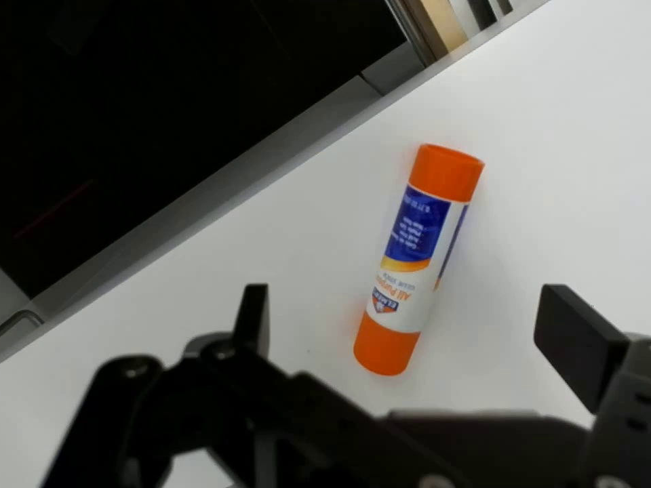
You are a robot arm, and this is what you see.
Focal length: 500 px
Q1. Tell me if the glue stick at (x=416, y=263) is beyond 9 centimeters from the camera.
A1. Yep.

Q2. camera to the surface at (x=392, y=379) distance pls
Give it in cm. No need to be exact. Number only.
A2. 25

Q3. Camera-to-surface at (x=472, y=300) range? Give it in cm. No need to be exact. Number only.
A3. 23

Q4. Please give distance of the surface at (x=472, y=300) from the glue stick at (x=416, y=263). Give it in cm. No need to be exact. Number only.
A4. 5

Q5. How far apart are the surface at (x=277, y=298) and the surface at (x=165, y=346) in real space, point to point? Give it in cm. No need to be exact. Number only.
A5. 6

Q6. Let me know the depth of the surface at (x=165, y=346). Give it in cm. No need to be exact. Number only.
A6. 25

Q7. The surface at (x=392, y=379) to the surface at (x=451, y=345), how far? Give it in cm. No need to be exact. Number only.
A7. 3

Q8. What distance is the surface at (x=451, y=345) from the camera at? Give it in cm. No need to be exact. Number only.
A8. 24

